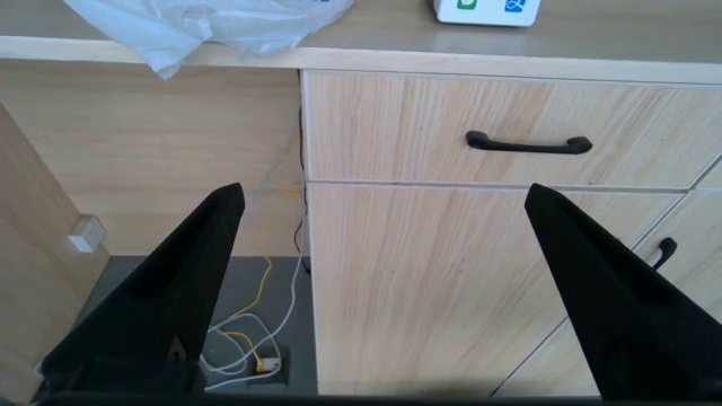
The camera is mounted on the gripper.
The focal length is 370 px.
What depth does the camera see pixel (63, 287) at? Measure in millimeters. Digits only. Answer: 1015
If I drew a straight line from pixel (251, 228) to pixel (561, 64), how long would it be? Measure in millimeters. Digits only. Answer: 981
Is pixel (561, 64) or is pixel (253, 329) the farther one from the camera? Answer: pixel (253, 329)
